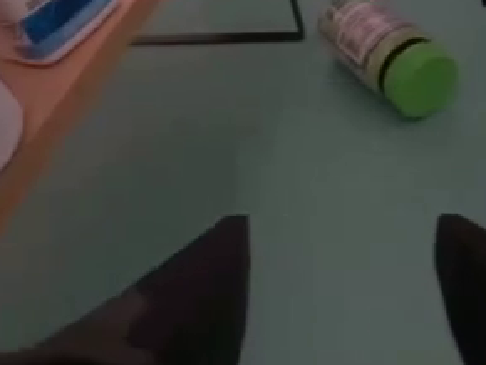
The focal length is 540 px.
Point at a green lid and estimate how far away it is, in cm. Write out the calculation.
Position in the image: (421, 72)
Edge pixels: (396, 105), (447, 54)
Size in pixels = sqrt((447 - 396)^2 + (105 - 54)^2) = 72 px
Actual size ≈ 4.3 cm
Depth = focal length * actual size / size in pixels = 540 * 4.3 / 72 = 32.2 cm
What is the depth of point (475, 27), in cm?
39.9
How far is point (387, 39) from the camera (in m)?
0.340
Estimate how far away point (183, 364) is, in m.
0.065
